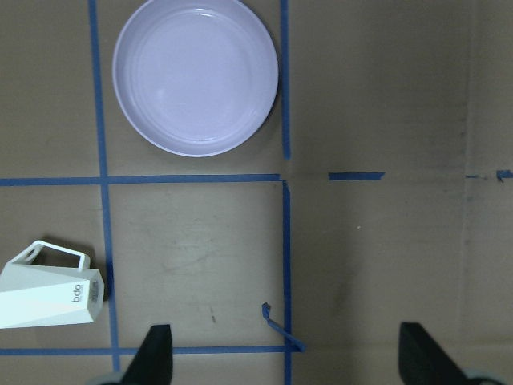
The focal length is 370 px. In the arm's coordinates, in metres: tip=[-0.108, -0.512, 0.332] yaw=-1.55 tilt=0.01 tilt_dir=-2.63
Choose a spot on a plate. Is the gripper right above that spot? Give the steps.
Plate: pixel (195, 63)
Going straight down, the gripper lands at: (266, 207)
Offset right in the picture ≈ -0.088 m
Offset up in the picture ≈ 0.186 m
Picture right, in the arm's axes = (cos(yaw), sin(yaw)) = (cos(-1.55), sin(-1.55)) = (0.021, -1.000)
Picture up, in the arm's axes = (-sin(yaw), cos(yaw)) = (1.000, 0.021)
Move = offset right × picture right + offset up × picture up = -0.088 × (0.021, -1.000) + 0.186 × (1.000, 0.021) = (0.184, 0.092) m
New position = tip + move = (-0.108, -0.512) + (0.184, 0.092) = (0.076, -0.420) m
Distance to move = √(0.184² + 0.092²) = 0.206 m
Lined up (within 0.02 m)? 0.206 ≥ 0.02, so no
